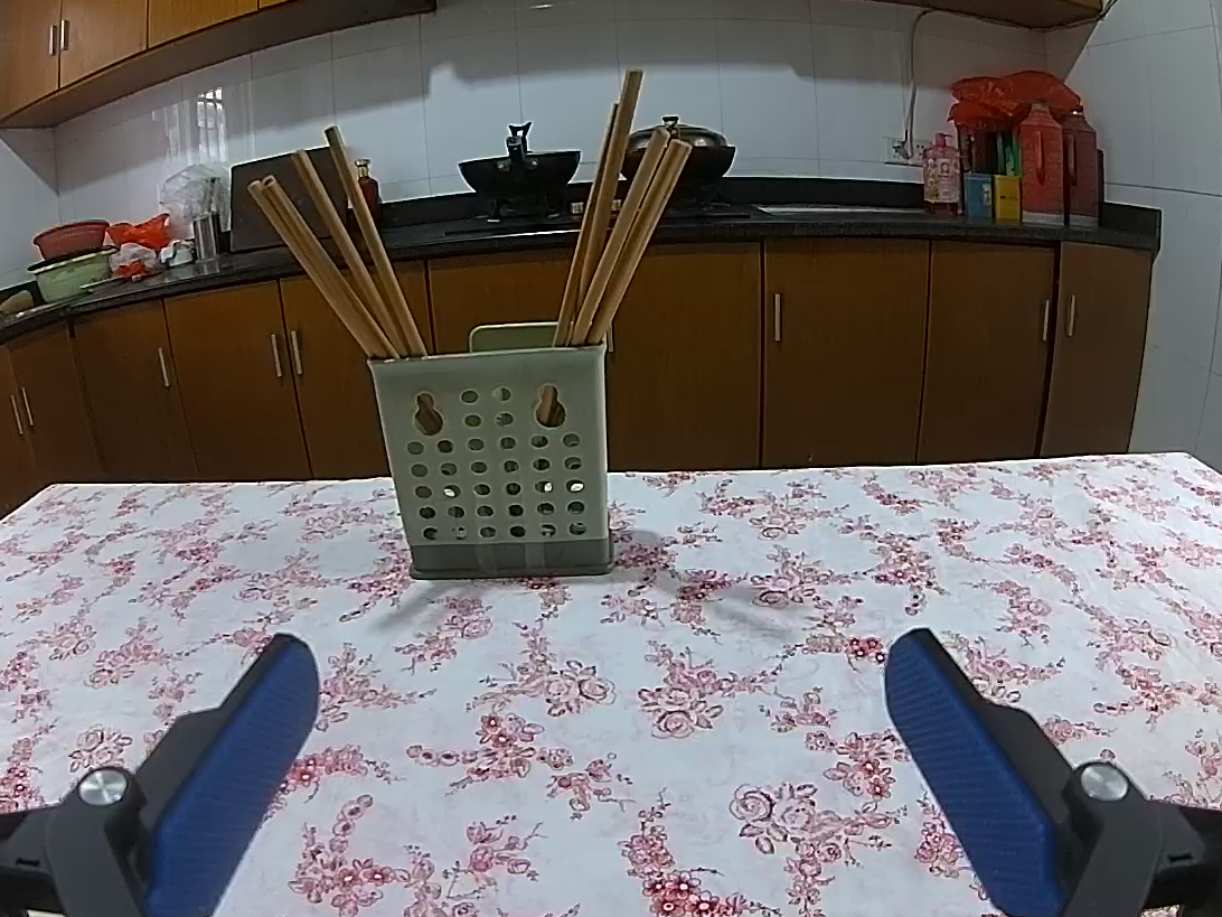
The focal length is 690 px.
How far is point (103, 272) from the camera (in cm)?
181.1
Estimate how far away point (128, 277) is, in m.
1.796
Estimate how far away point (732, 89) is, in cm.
182.8
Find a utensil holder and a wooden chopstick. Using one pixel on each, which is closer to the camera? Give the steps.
Utensil holder: at (497, 490), depth ~ 40.0 cm
Wooden chopstick: at (411, 334), depth ~ 35.7 cm
Depths: 35.7 < 40.0
Answer: wooden chopstick
